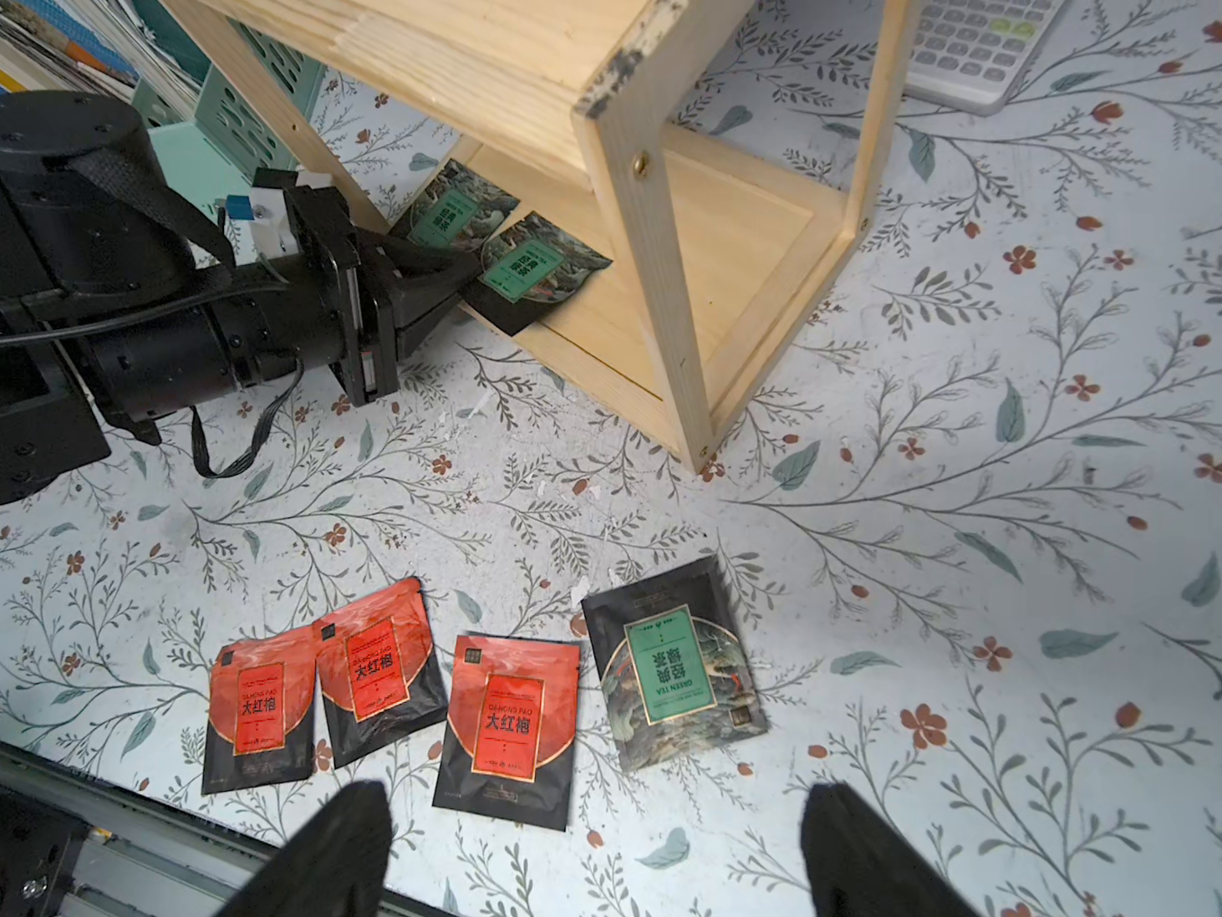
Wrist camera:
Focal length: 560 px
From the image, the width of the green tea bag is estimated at 7.9 cm.
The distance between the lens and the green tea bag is 37.9 cm.
